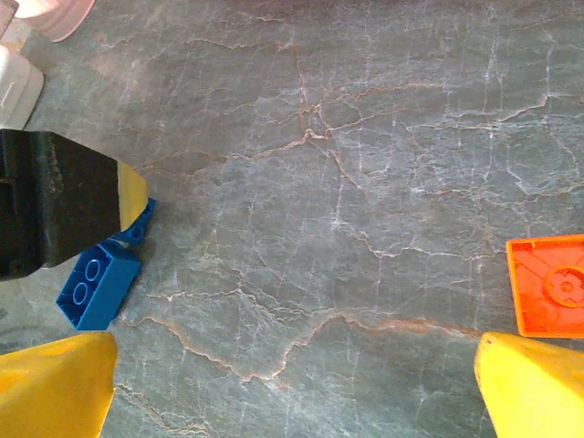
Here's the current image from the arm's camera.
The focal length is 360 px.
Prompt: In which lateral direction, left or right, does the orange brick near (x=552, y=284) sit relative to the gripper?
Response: Right, I think.

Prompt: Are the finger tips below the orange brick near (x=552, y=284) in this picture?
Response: Yes.

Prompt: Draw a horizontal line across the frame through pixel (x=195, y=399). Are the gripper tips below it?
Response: No.

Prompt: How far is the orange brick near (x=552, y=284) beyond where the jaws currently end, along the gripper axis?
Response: 26 millimetres in the pointing direction.

